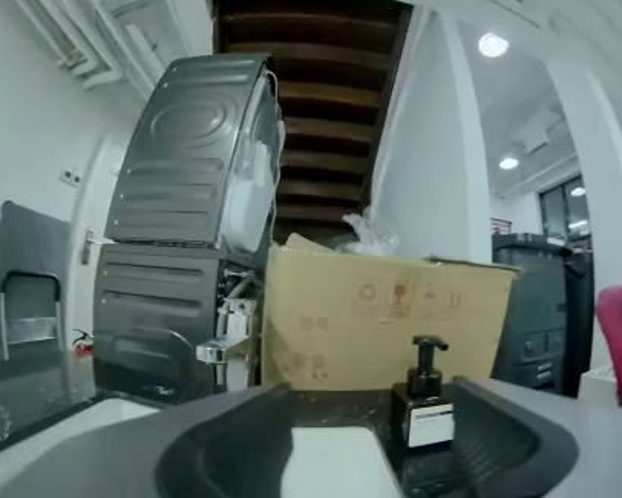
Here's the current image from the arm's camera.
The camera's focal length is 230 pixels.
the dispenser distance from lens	204 mm
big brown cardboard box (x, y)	[385, 324]
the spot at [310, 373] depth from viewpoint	407 mm
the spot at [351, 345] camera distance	401 mm
